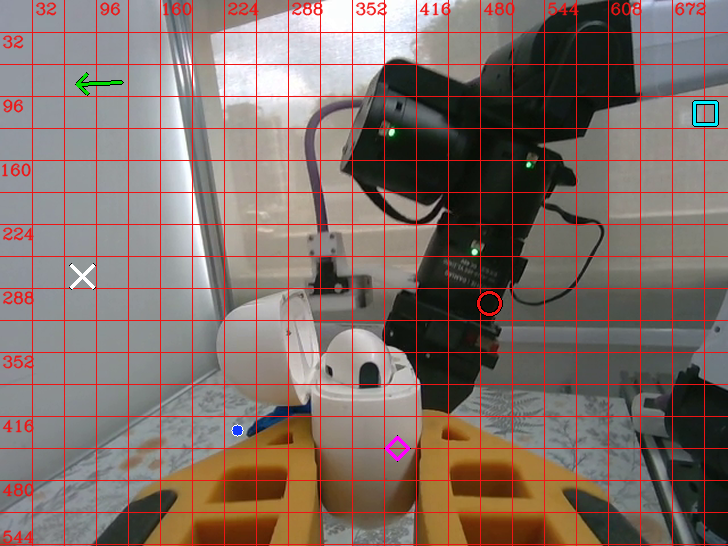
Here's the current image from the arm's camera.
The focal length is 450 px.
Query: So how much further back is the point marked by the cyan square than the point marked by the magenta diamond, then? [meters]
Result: 0.551 m
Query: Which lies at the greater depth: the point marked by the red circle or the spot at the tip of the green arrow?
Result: The spot at the tip of the green arrow
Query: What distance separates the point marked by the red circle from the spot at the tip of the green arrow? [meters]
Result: 0.719 m
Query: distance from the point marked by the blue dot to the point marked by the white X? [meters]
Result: 0.333 m
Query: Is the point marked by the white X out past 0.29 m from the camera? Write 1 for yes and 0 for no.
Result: 1
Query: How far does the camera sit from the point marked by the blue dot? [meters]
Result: 0.659 m
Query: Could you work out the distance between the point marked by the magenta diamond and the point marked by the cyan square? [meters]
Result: 0.776 m
